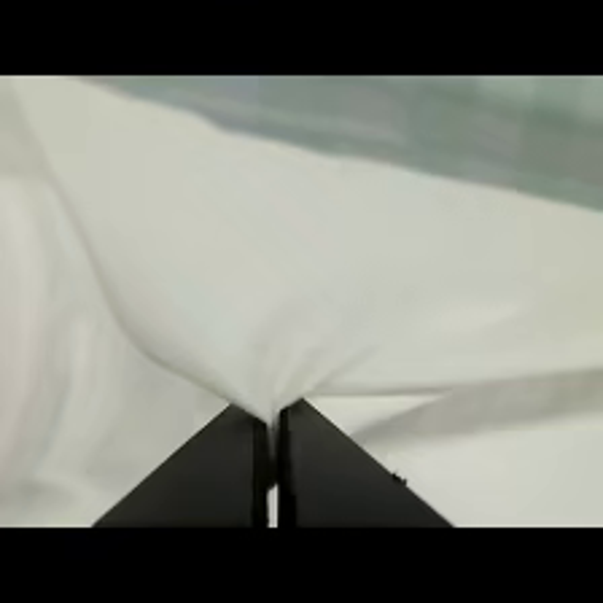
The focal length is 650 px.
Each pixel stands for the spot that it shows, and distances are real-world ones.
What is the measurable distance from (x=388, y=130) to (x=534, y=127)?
0.316 ft

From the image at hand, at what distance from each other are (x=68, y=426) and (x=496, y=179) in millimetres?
240

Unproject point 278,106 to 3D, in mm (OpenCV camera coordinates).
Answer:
(-1, -84, 264)

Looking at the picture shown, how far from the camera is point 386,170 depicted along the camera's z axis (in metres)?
0.30

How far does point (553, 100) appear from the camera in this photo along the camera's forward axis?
1.117ft

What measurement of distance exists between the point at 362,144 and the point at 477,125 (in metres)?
0.07

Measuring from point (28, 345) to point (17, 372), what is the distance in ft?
0.04

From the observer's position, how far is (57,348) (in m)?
0.25

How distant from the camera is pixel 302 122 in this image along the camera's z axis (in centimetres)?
27.1

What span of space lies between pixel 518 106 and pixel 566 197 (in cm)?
6.7

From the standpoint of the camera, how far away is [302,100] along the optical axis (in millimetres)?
268

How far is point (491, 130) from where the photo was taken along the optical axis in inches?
12.78

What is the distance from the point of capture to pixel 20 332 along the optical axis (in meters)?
0.23

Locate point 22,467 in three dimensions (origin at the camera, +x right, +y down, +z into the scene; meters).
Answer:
(-0.100, 0.060, 0.250)

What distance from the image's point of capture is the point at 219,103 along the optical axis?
0.821 ft

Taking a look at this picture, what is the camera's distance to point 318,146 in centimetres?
27.8

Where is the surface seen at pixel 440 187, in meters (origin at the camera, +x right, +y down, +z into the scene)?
(0.078, -0.061, 0.316)

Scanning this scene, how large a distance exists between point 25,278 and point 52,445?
6.9cm
